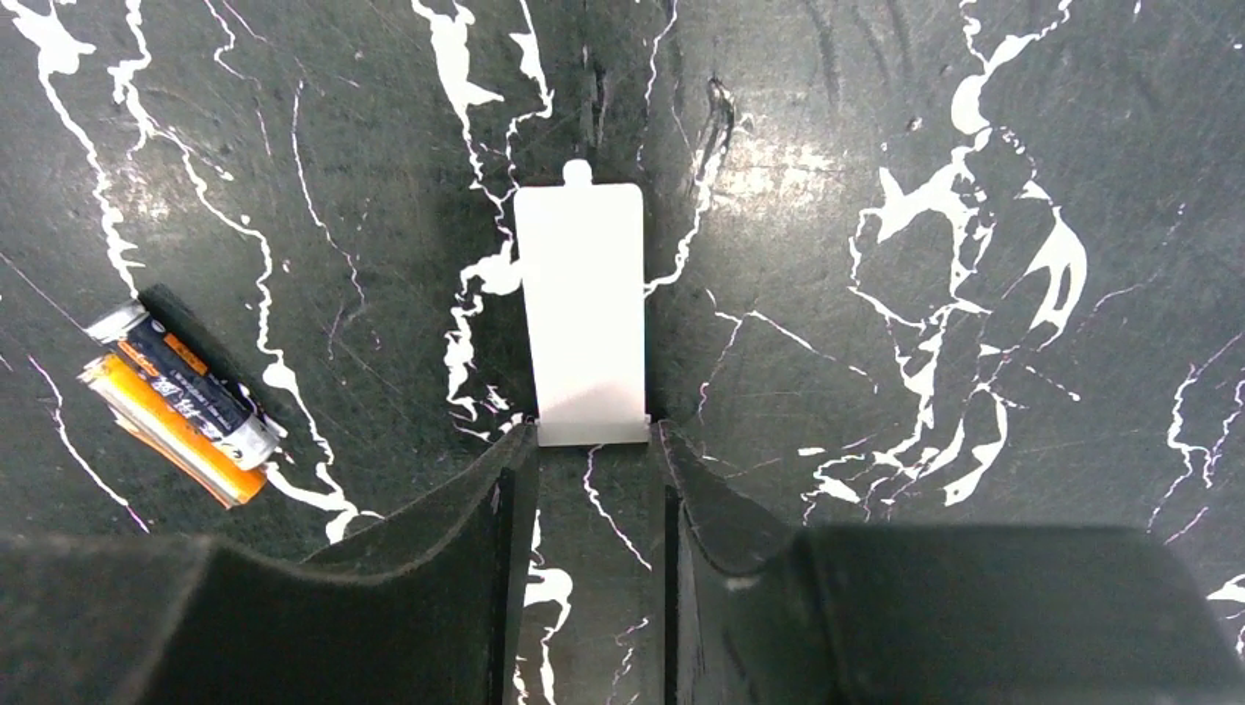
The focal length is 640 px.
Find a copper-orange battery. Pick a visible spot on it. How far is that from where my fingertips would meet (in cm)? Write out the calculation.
Where the fingertips would meet: at (589, 434), depth ≈ 14.9 cm
Copper-orange battery: at (157, 425), depth ≈ 13.4 cm
Ahead = object depth - fingertip depth = 13.4 - 14.9 = -1.5 cm
Right of the fingertips ≈ -9.2 cm
Down from the fingertips ≈ -0.3 cm
Total distance = sqrt(ahead^2 + right^2 + down^2) = sqrt((-1.5)^2 + (-9.2)^2 + (-0.3)^2) = 9.3 cm
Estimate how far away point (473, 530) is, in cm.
8.3
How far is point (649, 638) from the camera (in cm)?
19.8
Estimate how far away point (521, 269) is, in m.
0.128
